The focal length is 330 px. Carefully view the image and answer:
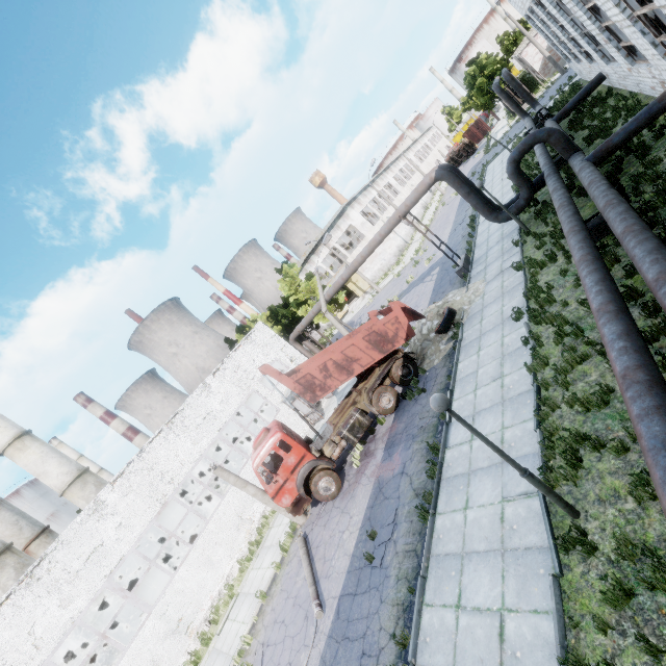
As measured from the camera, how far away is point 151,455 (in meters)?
18.0

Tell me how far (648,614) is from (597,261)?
7.04 metres

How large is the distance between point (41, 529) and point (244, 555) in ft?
228

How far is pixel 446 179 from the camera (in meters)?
16.4

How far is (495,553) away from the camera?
668 cm

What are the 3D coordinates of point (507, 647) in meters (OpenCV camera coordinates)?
(2.85, 5.15, 5.45)

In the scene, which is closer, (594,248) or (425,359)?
(594,248)

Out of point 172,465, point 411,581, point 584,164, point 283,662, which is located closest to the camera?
point 411,581

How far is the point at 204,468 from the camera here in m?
35.7

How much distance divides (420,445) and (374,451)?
10.0 ft

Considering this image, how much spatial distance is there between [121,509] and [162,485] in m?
1.98

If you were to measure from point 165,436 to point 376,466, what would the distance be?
12.6 m

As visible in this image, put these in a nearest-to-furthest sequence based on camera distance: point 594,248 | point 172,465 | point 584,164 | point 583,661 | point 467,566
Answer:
point 583,661 < point 467,566 < point 594,248 < point 584,164 < point 172,465

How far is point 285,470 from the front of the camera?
13.4 meters

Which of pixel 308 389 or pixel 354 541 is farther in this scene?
pixel 308 389

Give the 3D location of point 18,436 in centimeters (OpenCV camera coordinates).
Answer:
(-2806, 923, 2969)

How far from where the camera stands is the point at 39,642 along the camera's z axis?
12.8 metres

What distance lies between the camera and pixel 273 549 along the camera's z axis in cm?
1560

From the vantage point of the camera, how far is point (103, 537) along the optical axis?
15312 mm

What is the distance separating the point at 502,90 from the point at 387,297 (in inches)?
812

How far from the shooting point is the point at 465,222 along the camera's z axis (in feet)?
91.0

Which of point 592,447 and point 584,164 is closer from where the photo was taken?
point 592,447

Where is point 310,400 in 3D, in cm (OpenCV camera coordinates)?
(-92, 276, 1370)
